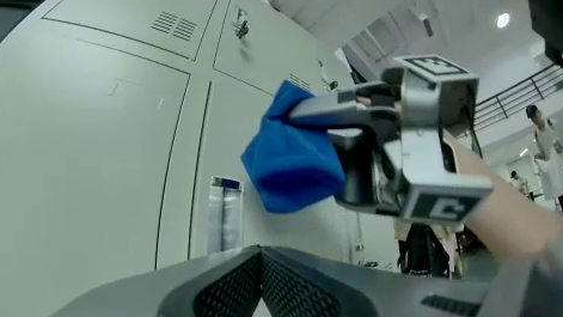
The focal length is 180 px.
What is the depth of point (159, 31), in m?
0.229
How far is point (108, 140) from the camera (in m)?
0.149
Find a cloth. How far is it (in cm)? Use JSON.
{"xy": [289, 154], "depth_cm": 13.8}
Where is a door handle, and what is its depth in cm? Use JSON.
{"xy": [222, 214], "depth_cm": 19.4}
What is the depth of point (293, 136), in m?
0.157
